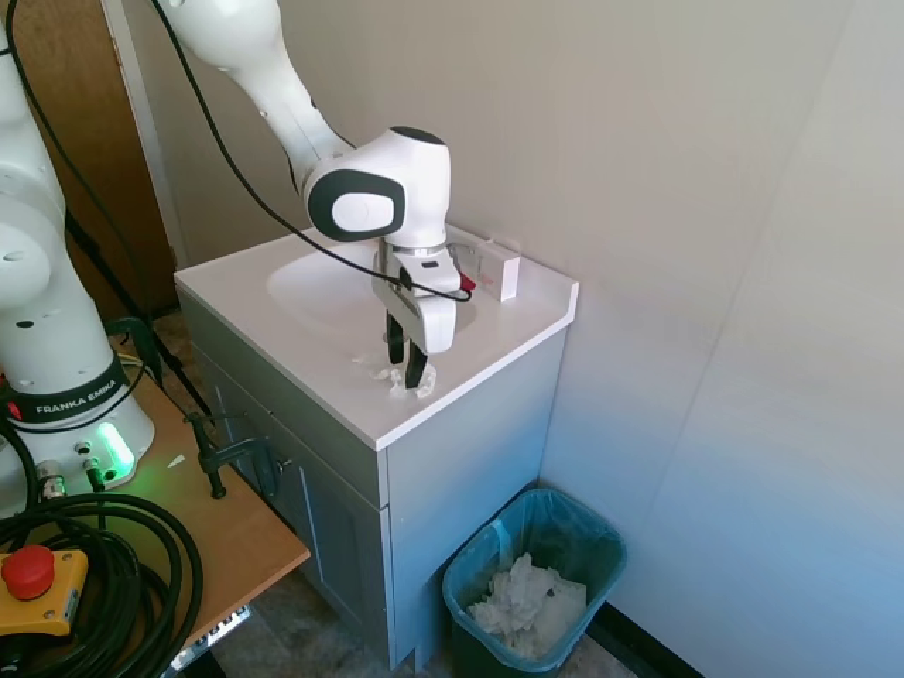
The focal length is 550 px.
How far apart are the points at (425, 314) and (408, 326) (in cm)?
6.8
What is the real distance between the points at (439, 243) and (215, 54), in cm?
31.0
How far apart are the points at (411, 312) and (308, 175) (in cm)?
20.6
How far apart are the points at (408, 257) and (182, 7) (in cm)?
32.8
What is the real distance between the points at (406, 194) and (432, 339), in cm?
17.7
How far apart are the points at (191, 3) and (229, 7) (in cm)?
3.1
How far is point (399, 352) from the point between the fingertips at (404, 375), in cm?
3.8
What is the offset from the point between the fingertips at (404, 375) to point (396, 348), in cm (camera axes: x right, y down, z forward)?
-1.4, -4.0, 0.9
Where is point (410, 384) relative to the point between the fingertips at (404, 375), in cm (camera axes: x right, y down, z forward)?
1.2, 1.1, -4.1
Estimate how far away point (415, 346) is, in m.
0.73
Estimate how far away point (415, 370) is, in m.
0.77
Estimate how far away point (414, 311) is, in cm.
70.5
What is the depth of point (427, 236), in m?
0.67
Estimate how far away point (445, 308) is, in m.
0.68
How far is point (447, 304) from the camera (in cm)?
67.6
